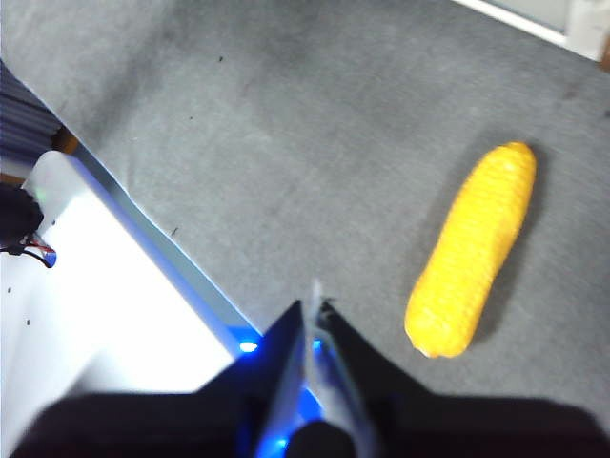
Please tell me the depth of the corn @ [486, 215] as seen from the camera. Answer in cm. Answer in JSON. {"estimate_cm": 24.6}
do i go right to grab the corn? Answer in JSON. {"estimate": true}
